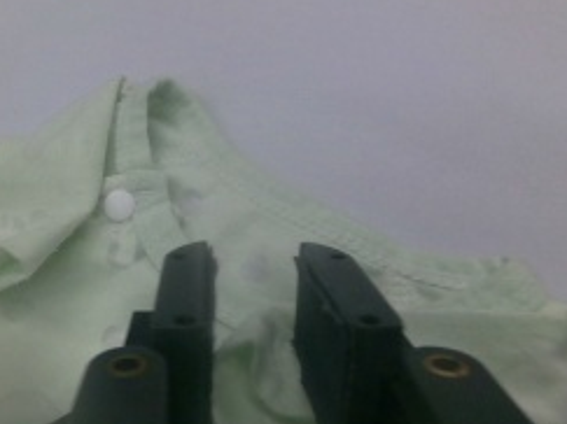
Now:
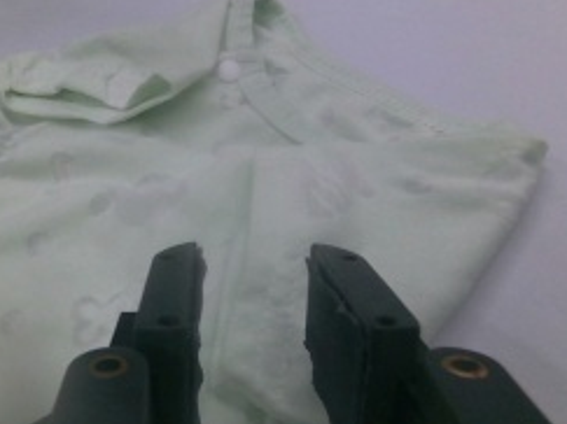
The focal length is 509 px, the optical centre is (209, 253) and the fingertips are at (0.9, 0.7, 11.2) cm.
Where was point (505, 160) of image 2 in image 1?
[530, 357]
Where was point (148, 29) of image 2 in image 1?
[8, 151]
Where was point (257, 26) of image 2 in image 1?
[157, 125]
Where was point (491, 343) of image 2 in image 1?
out of view
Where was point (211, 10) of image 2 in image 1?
[89, 115]
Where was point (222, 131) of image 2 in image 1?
[114, 306]
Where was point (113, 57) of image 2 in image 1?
out of view
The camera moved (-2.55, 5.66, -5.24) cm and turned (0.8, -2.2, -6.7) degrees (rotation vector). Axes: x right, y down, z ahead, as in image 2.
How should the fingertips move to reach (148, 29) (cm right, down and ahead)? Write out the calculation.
Match in image 1: (8, 151)
Lens distortion: small
Without the rotation = (8, 151) rotated by (-0.8, 2.2, 6.7) degrees = (43, 138)
Disparity in y = 138 - 29 = 109 px
Pixels from centre = 138 - 253 = -115 px
Depth = (focal length × move down - pixels from centre × move ahead) / disparity = (509 × 5.66 - (-115) × (-5.24)) / 109 = (2880.94 - 602.6) / 109 = 2278.34 / 109 = 20.9 cm
Right of the camera = (x - centre x) × depth / focal length = (148 - 209) × 20.9 / 509 = -2.5 cm
Down from the camera = (y - centre y) × depth / focal length = (29 - 253) × 20.9 / 509 = -9.2 cm
From the fingertips = (right, down, depth) - fingertips = (-2.5, -9.2, 20.9) - (0.9, 0.7, 11.2) = (-3.4, -9.9, 9.7) cm
Is that point where the fingertips would close? no
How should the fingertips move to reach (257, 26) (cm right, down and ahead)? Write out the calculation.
Match in image 1: (157, 125)
Lens distortion: small
Without the rotation = (157, 125) rotated by (-0.8, 2.2, 6.7) degrees = (192, 129)
Disparity in y = 129 - 26 = 103 px
Pixels from centre = 129 - 253 = -124 px
Depth = (focal length × move down - pixels from centre × move ahead) / disparity = (509 × 5.66 - (-124) × (-5.24)) / 103 = (2880.94 - 649.76) / 103 = 2231.18 / 103 = 21.7 cm
Right of the camera = (x - centre x) × depth / focal length = (257 - 209) × 21.7 / 509 = 2.0 cm
Down from the camera = (y - centre y) × depth / focal length = (26 - 253) × 21.7 / 509 = -9.7 cm
From the fingertips = (right, down, depth) - fingertips = (2.0, -9.7, 21.7) - (0.9, 0.7, 11.2) = (1.1, -10.4, 10.5) cm
Is that point where the fingertips would close? no
